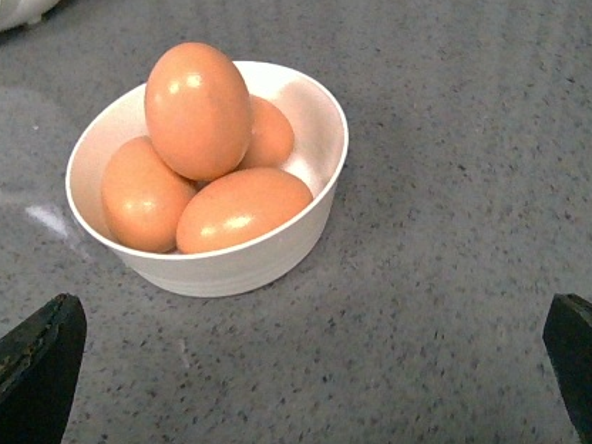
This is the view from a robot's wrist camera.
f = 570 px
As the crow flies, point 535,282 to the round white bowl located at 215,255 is thirteen centimetres.
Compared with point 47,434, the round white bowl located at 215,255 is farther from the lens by eleven centimetres.
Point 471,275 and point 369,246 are four centimetres apart.
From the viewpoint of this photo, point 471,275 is twenty-three centimetres away.
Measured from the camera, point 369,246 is twenty-five centimetres away.
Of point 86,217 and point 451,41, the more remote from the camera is point 451,41.
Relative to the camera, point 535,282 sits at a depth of twenty-three centimetres.
